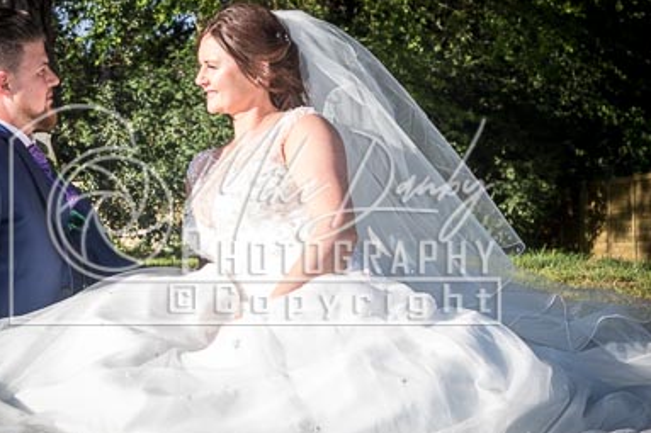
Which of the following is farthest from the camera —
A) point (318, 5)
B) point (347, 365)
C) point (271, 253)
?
point (318, 5)

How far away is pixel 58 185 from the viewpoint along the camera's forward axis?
383 centimetres

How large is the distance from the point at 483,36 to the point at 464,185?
8.70 meters

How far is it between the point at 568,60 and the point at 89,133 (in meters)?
7.83

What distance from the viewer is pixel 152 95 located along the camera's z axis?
10.1m

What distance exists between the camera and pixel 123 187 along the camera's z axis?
9333 mm

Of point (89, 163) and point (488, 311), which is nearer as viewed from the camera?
point (488, 311)

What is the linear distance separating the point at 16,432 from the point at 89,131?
736cm

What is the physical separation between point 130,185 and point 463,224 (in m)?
6.61

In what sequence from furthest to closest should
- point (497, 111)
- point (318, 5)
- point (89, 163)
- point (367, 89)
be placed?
point (497, 111) → point (318, 5) → point (89, 163) → point (367, 89)

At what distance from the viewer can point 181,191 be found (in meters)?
9.79

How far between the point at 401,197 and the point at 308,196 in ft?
2.86

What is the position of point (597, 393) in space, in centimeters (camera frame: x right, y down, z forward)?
(116, 76, 349)

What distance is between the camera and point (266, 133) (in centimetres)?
371

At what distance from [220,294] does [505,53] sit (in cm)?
932

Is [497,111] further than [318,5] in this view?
Yes

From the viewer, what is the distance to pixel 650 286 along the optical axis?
757 centimetres

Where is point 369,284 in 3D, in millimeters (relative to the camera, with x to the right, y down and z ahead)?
(179, 279, 3270)

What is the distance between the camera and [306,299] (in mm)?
3187

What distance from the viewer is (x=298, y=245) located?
3382 millimetres

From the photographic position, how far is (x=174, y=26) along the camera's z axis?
1259 centimetres

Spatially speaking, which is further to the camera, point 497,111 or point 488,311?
point 497,111

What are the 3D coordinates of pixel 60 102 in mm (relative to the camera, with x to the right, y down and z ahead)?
(-3338, -1438, 9672)
